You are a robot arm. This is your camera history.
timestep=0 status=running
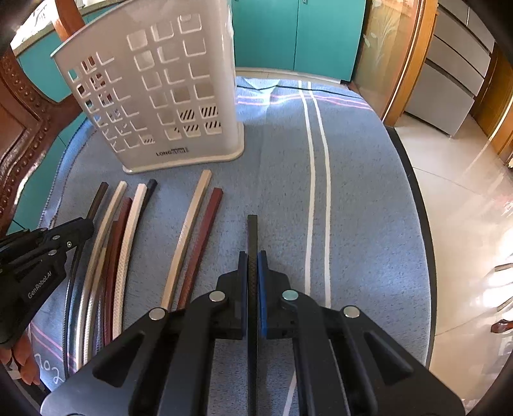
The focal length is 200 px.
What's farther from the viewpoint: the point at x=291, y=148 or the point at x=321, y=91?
point at x=321, y=91
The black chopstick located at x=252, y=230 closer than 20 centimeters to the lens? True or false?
True.
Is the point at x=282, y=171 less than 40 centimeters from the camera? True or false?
True.
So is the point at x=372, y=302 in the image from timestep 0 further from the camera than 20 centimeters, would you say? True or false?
False.
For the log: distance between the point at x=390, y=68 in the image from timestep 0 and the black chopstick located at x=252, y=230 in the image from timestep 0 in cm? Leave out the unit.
98.2
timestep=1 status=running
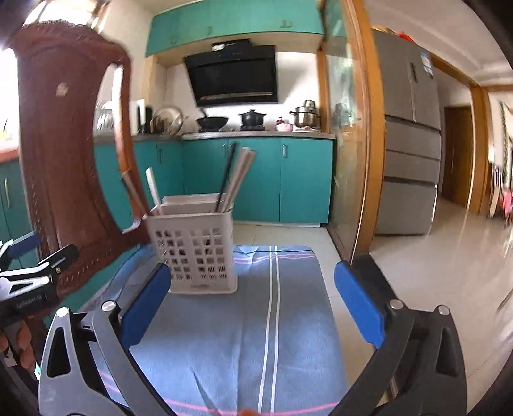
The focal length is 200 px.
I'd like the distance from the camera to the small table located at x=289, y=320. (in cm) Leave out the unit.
25.4
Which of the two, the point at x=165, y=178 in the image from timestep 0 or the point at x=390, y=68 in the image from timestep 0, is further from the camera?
point at x=390, y=68 in the image from timestep 0
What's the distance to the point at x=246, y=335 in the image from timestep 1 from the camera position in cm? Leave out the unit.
23.3
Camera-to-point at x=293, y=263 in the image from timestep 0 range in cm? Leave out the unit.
12.7
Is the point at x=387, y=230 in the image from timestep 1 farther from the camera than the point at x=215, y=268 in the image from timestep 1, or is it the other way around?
point at x=387, y=230 in the image from timestep 1
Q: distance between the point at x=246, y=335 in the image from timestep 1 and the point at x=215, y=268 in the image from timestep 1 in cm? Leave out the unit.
12.3
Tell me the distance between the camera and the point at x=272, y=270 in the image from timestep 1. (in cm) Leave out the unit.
38.0
